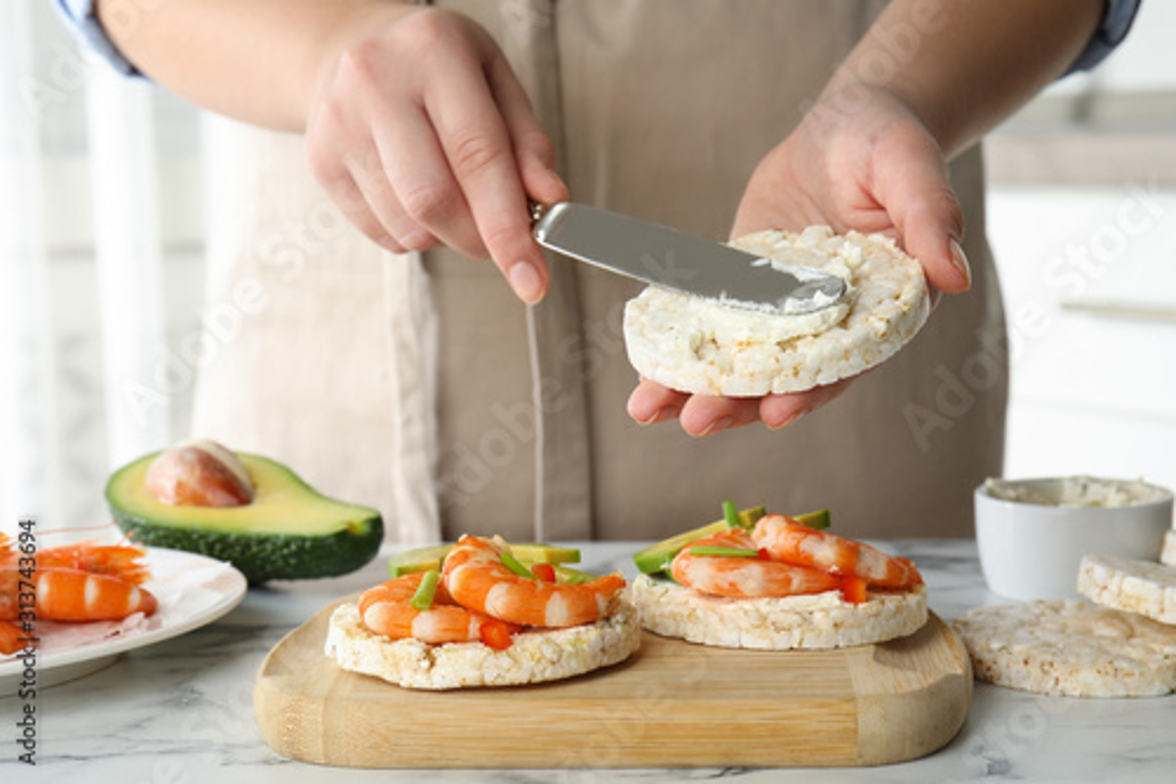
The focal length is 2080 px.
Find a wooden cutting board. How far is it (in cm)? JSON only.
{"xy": [629, 705], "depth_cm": 58.6}
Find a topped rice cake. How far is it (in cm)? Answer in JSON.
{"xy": [782, 337], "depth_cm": 66.1}
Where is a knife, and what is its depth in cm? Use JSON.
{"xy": [683, 260], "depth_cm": 67.2}
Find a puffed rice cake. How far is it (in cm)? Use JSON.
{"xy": [483, 658], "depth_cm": 59.6}
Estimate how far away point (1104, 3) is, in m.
0.85
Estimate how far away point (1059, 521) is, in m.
0.71
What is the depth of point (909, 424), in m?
0.86
